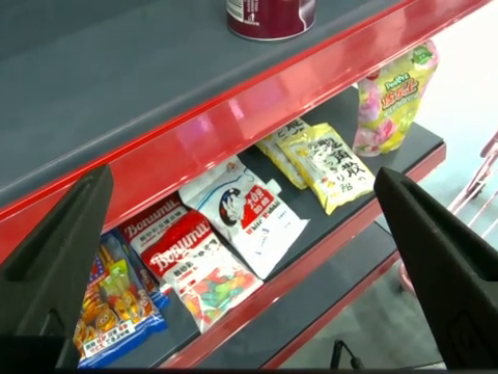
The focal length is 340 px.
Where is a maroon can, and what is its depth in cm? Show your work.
Pixel: (264, 20)
Edge pixels: (227, 20), (313, 20)
Span in the image = 313 − 227 = 86 px
True span ≈ 6.1 cm
Distance from the camera = focal length × true span ÷ span in the image = 340 × 6.1 ÷ 86 = 24.1 cm
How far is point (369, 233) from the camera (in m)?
1.044
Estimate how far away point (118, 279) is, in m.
0.552
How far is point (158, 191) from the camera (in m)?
0.208
